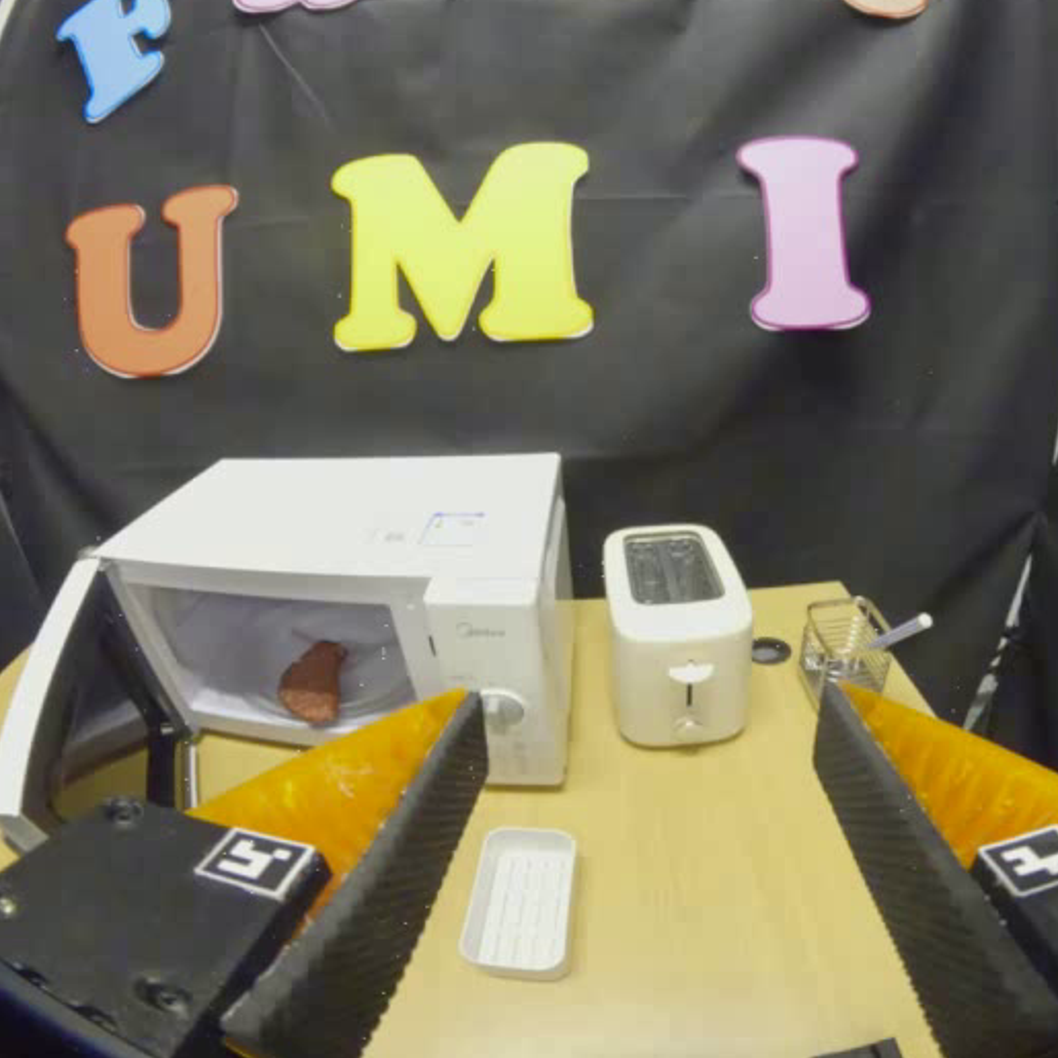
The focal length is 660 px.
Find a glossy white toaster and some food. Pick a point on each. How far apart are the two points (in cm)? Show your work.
Glossy white toaster: pixel (676, 633), depth ≈ 52.7 cm
Food: pixel (311, 678), depth ≈ 56.6 cm
Difference across the image ≈ 36.7 cm
Depth difference = 56.6 − 52.7 = 3.9 cm
Distance = √(difference across the image² + depth difference²) = √(36.7² + 3.9²) = 36.9 cm
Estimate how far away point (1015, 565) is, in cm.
99.1
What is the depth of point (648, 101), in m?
0.80
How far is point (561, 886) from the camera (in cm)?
39.1
